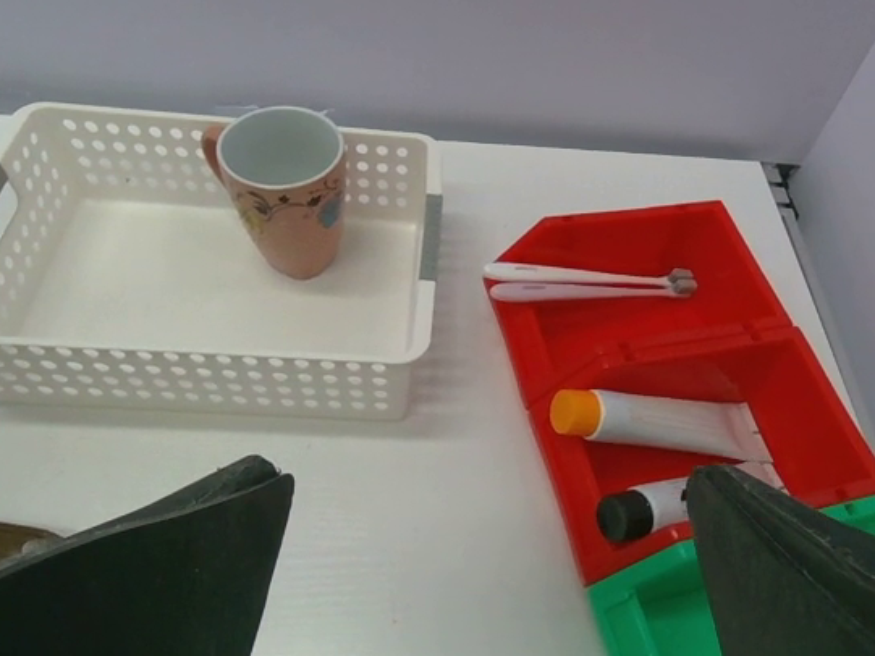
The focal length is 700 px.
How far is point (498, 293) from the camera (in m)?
0.472
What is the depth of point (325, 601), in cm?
40.3
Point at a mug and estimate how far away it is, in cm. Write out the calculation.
Pixel: (277, 152)
Edge pixels: (253, 111), (335, 256)
Size in pixels = √((335 - 253)² + (256 - 111)²) = 167 px
Actual size ≈ 11.0 cm
Depth = focal length × actual size / size in pixels = 700 × 11.0 / 167 = 46.1 cm
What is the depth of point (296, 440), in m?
0.456
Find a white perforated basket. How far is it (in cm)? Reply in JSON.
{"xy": [123, 307], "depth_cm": 49.6}
